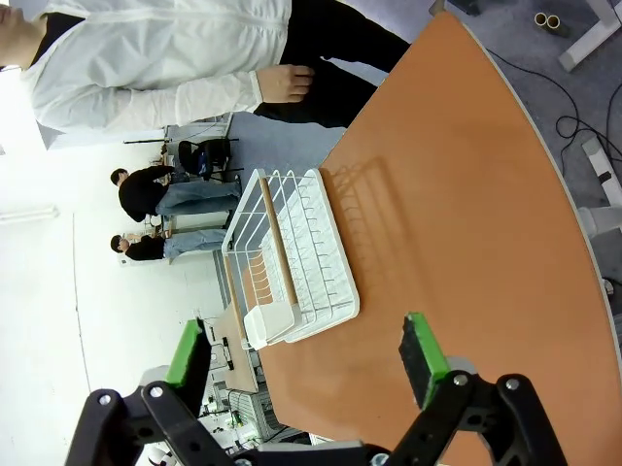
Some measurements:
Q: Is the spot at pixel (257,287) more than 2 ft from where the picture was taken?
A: yep
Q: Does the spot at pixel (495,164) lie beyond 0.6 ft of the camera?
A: yep
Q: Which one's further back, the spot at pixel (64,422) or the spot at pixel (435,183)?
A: the spot at pixel (64,422)
